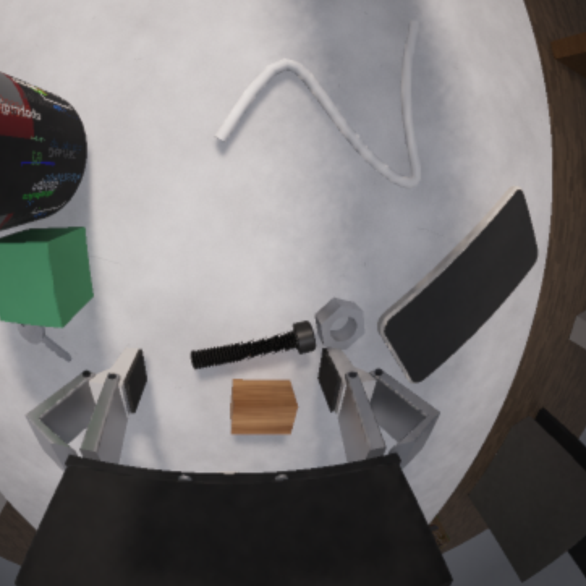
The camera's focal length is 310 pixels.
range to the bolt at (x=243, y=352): 168 mm
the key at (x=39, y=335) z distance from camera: 149 mm
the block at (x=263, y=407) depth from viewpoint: 169 mm
